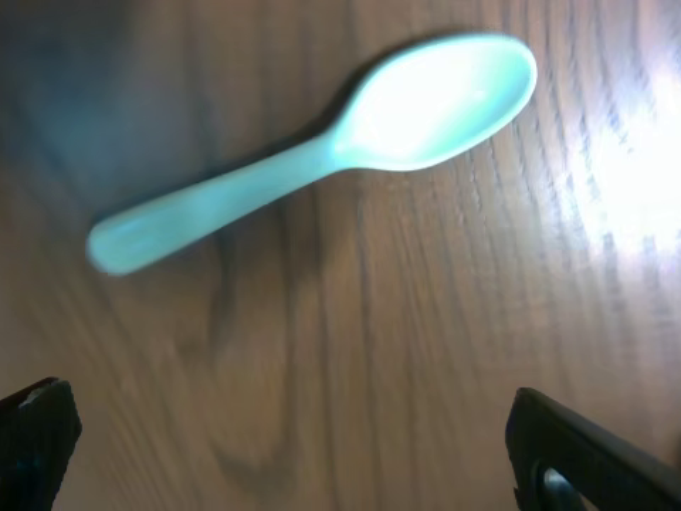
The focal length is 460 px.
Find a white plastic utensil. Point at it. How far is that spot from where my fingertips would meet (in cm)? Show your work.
Where the fingertips would meet: at (284, 422), depth ≈ 9.5 cm
White plastic utensil: at (449, 90), depth ≈ 13.2 cm
Ahead = object depth - fingertip depth = 13.2 - 9.5 = 3.7 cm
Right of the fingertips ≈ 4.7 cm
Down from the fingertips ≈ -8.2 cm
Straight-line distance = √(ahead² + right² + down²) = √(3.7² + 4.7² + (-8.2)²) = 10.1 cm
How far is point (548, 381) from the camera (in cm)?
17.0
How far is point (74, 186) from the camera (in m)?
0.176
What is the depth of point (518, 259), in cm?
15.4
